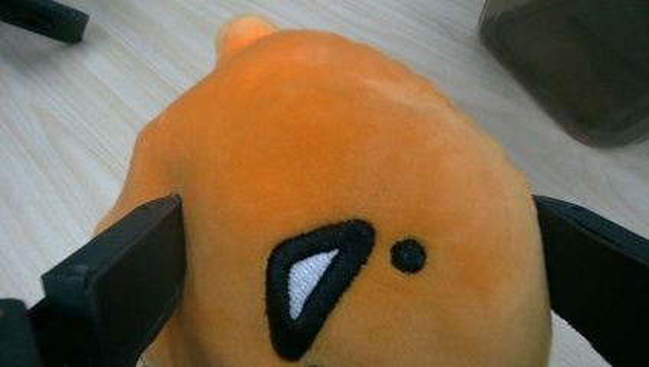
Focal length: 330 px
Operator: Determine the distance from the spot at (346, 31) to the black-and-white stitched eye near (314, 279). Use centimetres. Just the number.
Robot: 21.1
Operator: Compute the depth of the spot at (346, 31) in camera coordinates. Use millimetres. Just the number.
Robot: 235
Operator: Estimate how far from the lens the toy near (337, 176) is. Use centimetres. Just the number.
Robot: 7.4
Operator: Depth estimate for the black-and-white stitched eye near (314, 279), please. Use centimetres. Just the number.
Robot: 6.8
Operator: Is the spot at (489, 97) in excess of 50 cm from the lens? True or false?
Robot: false
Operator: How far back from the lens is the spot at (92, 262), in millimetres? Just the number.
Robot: 57
